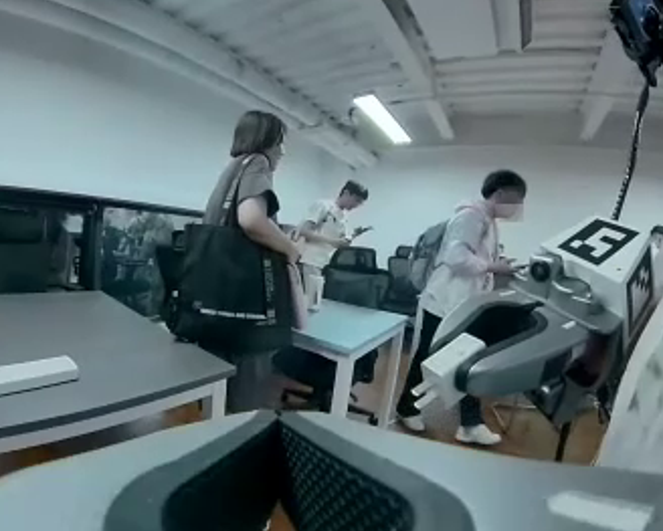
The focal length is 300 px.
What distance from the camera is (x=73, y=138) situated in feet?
5.066

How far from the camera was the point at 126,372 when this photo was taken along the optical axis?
0.599 meters

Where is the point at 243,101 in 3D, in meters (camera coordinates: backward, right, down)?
(-2.312, -0.695, -1.392)

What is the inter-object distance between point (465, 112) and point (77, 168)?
394.2 cm

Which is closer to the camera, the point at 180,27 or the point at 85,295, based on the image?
the point at 85,295

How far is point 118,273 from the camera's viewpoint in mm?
2082

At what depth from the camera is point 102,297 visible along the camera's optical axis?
1.185 metres

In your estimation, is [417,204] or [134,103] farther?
[417,204]

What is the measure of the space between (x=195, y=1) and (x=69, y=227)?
1.910 m

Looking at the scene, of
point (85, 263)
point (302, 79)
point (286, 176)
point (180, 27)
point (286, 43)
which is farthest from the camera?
point (286, 176)

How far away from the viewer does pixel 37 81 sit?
4.021ft

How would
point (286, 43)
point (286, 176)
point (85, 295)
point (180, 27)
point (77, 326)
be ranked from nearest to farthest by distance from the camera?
point (77, 326) < point (85, 295) < point (180, 27) < point (286, 43) < point (286, 176)

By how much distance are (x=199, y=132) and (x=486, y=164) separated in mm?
3177

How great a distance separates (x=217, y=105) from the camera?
2608mm

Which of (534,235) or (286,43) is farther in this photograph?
(534,235)

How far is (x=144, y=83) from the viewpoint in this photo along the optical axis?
6.363 ft

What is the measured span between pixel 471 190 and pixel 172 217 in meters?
3.291

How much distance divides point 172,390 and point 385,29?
2244 mm

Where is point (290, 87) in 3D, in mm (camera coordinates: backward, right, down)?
(-3001, -386, -1920)

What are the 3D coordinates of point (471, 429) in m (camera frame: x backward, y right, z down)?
(-1.652, 0.855, 0.946)

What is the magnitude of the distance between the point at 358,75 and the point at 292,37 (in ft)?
2.675

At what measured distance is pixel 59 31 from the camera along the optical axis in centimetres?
124.4

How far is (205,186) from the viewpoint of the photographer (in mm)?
2634
